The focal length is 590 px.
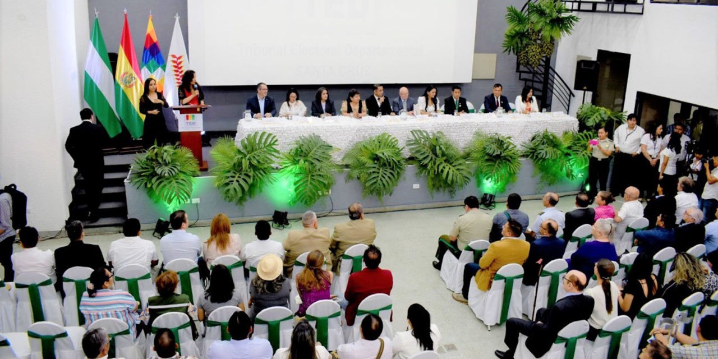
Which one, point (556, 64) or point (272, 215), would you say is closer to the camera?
point (272, 215)

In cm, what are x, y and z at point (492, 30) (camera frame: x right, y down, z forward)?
(308, -344, 1366)

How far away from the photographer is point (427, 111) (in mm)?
10305

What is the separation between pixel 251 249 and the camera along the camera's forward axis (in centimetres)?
584

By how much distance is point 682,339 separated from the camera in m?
4.86

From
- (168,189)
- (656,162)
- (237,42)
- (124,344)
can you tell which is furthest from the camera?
(237,42)

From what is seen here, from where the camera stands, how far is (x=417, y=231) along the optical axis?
857cm

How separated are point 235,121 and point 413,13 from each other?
430 centimetres

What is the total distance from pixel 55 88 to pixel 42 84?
194 millimetres

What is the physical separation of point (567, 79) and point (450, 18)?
364 cm

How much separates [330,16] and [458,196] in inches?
184

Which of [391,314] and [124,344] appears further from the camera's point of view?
[391,314]

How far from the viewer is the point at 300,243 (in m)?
5.98

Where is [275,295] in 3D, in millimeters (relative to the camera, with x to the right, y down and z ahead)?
(-708, 978, 4992)

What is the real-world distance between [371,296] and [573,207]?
5.86m

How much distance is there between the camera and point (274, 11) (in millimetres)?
11398

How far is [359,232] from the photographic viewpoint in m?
6.29

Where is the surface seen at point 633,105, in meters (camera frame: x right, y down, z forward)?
(5.56, -1.51, 11.98)

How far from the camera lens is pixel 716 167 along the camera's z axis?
8.44 meters

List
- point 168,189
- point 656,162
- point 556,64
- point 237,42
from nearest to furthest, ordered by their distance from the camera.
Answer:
1. point 168,189
2. point 656,162
3. point 237,42
4. point 556,64

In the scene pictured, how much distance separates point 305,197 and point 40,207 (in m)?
3.58

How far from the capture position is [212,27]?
11109mm

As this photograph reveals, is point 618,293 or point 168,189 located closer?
point 618,293
